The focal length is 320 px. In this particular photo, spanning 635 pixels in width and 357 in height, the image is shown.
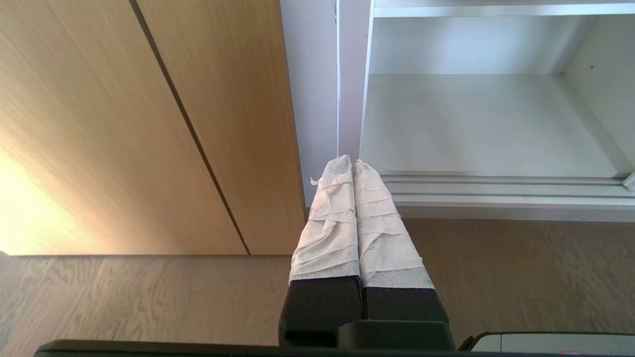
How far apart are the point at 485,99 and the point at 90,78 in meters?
1.181

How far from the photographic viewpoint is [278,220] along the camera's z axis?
734mm

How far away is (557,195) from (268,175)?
808 mm

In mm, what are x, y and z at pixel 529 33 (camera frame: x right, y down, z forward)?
(742, -527, 1132)

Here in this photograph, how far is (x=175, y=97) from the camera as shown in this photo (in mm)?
464

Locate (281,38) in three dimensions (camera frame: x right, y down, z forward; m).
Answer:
(-0.046, -0.178, 0.397)

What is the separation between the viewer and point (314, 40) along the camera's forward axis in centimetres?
52.5

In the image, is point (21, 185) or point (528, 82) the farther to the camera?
point (528, 82)

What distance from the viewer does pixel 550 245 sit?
89.7cm

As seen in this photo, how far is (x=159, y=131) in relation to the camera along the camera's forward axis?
0.515 m

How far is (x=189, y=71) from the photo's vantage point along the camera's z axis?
43.2 centimetres

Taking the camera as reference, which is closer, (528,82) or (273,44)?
(273,44)

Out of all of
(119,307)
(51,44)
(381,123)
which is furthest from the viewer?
(381,123)

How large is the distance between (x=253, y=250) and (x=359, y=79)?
512 mm

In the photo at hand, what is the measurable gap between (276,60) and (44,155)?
1.523 ft

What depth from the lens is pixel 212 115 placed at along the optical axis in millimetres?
493

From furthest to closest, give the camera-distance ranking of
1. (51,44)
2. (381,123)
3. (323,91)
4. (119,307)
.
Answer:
(381,123)
(119,307)
(323,91)
(51,44)

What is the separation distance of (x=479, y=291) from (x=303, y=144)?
1.920ft

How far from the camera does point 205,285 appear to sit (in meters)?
0.850

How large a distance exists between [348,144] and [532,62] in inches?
38.20

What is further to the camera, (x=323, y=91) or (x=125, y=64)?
(x=323, y=91)

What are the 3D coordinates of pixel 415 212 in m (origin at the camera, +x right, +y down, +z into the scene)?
(0.283, 0.085, 0.943)

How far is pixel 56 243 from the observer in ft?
2.730
